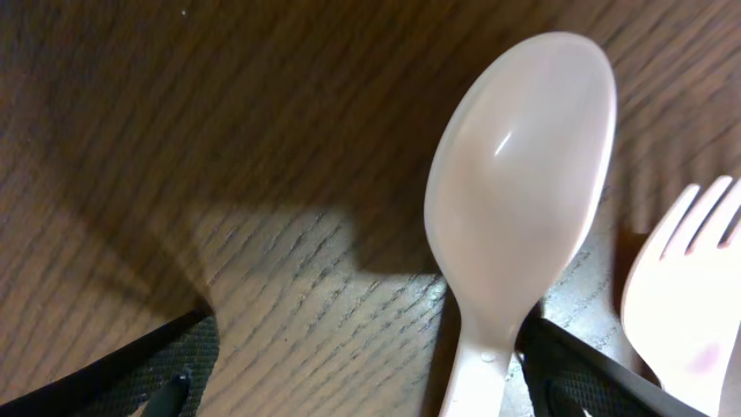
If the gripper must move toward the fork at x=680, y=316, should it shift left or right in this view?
Right.
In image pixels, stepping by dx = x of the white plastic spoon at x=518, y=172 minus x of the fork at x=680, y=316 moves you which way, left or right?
Left.
